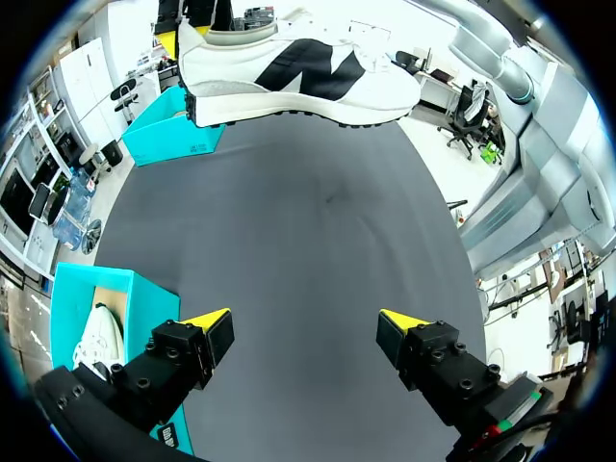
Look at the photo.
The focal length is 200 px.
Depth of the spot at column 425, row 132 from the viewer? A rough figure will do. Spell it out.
two hundred nineteen centimetres
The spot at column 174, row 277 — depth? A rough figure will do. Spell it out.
thirty-three centimetres
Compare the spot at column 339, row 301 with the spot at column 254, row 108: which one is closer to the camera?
the spot at column 254, row 108
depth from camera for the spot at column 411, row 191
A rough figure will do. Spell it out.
forty-nine centimetres
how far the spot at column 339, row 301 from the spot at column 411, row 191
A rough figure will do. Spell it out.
thirty-six centimetres
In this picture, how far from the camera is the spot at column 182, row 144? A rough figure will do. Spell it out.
forty-five centimetres
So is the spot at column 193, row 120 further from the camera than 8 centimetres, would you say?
yes
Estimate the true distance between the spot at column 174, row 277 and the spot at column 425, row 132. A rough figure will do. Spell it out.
three hundred six centimetres
